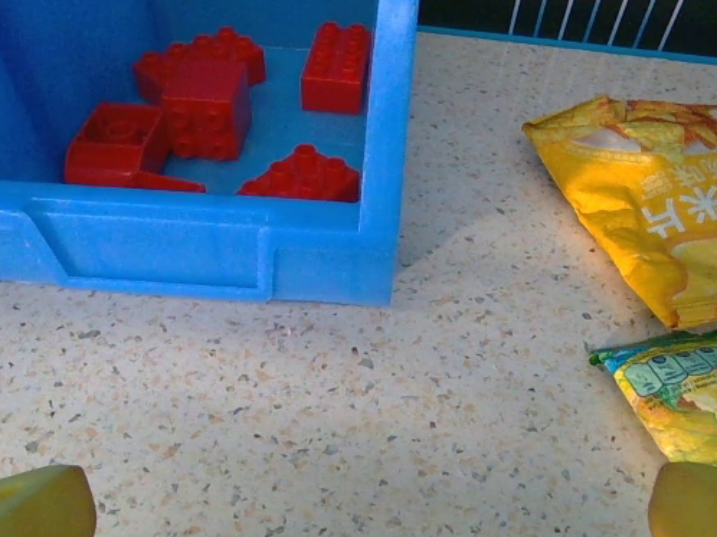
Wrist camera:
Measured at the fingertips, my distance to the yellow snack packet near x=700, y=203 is 21.3 centimeters.
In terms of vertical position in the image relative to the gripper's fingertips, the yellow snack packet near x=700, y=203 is further up.
